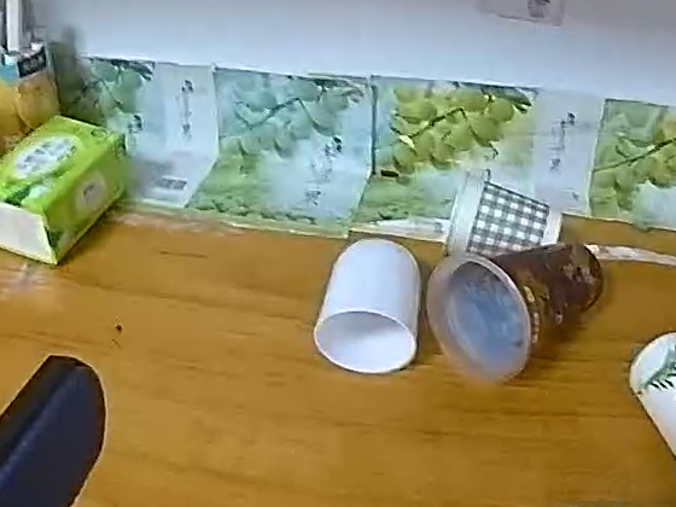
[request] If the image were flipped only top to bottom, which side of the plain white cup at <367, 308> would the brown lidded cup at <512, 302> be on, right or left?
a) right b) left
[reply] a)
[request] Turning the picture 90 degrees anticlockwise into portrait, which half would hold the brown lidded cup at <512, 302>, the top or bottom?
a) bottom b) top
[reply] b)
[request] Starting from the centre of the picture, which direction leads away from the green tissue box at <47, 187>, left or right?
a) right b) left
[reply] a)
